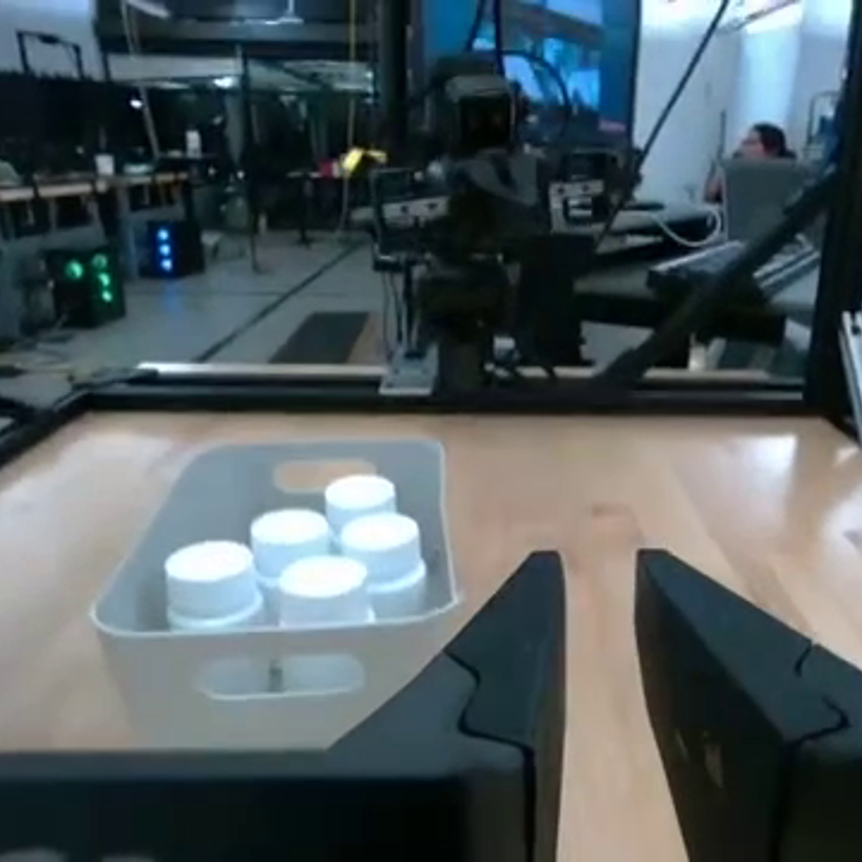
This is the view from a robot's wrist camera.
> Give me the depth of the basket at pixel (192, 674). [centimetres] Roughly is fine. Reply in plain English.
The range from the camera to the basket at pixel (192, 674) is 28 centimetres.
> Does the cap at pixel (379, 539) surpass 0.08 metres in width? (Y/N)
N
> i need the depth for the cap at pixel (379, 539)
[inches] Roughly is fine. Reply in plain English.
The cap at pixel (379, 539) appears at a camera distance of 14 inches.
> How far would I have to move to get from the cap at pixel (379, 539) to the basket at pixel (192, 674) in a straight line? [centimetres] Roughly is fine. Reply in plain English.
Going straight from the cap at pixel (379, 539) to the basket at pixel (192, 674) covers 10 centimetres.
